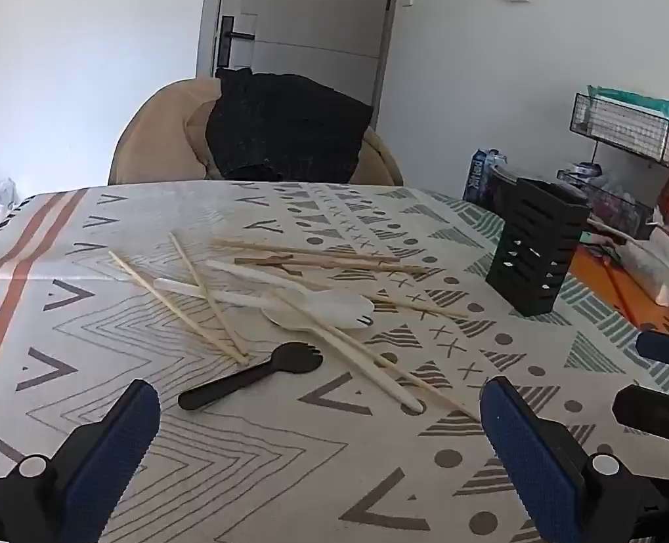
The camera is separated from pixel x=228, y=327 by 29.2cm.
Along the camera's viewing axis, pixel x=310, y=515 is 17.4cm out.
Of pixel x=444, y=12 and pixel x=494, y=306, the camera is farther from pixel x=444, y=12.
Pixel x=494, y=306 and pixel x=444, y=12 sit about 145.3cm from each other.
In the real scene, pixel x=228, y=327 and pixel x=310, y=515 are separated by 15.7cm, point to point.
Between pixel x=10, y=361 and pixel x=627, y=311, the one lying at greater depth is pixel x=627, y=311.
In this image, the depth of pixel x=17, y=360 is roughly 21.3cm.
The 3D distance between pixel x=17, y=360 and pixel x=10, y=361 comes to 0.6cm.
